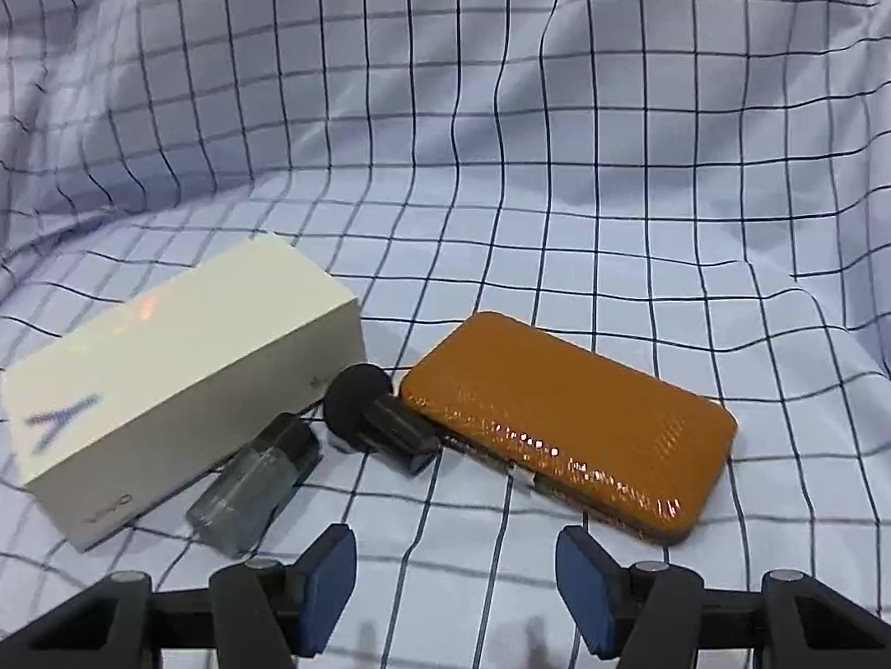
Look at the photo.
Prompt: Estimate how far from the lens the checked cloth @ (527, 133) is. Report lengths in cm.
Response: It's 40.5 centimeters away.

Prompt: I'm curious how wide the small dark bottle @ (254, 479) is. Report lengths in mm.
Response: I'd estimate 32 millimeters.

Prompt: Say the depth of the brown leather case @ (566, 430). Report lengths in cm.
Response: 26.8 centimeters, roughly.

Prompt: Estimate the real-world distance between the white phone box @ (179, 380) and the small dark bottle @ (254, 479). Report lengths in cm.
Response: Roughly 5.5 centimeters.

